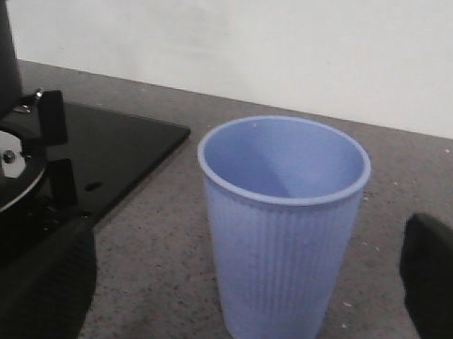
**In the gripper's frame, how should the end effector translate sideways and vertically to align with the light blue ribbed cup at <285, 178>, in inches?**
Right: 0.7 in, down: 2.0 in.

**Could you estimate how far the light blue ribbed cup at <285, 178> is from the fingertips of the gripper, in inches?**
About 5.7 in.

